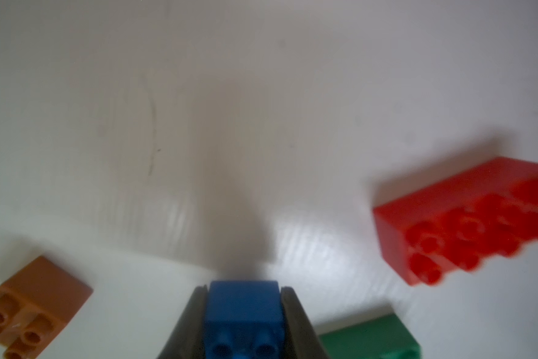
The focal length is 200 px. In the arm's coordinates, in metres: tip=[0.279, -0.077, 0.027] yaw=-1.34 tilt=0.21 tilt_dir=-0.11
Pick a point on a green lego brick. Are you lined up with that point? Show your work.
Green lego brick: pixel (378, 342)
Spot straight below the gripper: (244, 298)
Offset right in the picture: about 0.077 m
Offset up in the picture: about -0.040 m
Picture right, in the arm's axes = (cos(yaw), sin(yaw)) = (cos(-1.34), sin(-1.34)) = (0.229, -0.973)
Picture up, in the arm's axes = (-sin(yaw), cos(yaw)) = (0.973, 0.229)
Move = offset right * picture right + offset up * picture up = 0.077 * (0.229, -0.973) + (-0.040) * (0.973, 0.229) = (-0.021, -0.084) m
New position = tip + move = (0.279, -0.077) + (-0.021, -0.084) = (0.258, -0.161) m
Length of the move = sqrt((-0.021)^2 + (-0.084)^2) = 0.087 m
Lined up (within 0.02 m)? 0.087 >= 0.02, so no
